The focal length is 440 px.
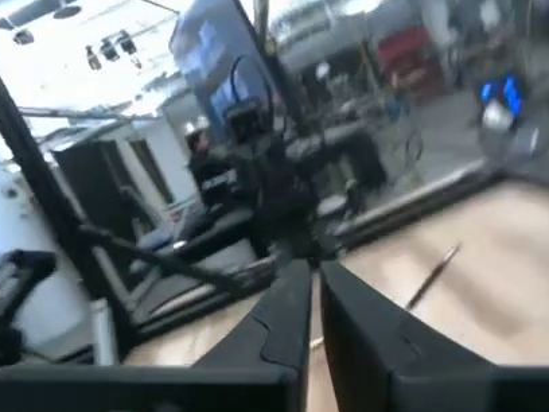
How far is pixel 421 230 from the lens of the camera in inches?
28.02

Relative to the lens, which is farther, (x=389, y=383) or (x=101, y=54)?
(x=101, y=54)

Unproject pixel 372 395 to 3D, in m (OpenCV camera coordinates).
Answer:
(0.015, 0.030, 0.069)

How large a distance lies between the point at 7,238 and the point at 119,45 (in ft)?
6.49

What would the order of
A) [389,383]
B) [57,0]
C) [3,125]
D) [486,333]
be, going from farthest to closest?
[57,0] > [3,125] > [486,333] > [389,383]

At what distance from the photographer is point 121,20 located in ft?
12.66

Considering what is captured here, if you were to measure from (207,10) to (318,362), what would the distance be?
3.079 ft

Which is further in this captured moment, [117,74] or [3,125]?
[117,74]

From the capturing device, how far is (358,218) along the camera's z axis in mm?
844

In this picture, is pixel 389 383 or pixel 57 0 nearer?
pixel 389 383

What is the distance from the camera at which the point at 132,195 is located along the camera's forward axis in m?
3.70

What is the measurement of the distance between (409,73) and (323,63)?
0.82 m

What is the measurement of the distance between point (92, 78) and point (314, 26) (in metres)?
2.07

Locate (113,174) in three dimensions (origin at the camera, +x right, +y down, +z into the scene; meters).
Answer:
(-1.347, -0.266, 3.644)

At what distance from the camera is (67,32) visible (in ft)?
12.47

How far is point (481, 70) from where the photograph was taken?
4.09m

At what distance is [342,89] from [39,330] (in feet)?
11.50

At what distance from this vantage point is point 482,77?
13.435 ft

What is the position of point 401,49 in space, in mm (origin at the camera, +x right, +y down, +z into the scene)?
(1185, -1463, 4054)

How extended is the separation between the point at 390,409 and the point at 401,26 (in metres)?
4.46

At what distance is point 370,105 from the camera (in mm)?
4121

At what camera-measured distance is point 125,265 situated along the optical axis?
2.547ft

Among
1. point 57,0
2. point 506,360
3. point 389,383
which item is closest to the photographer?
point 389,383
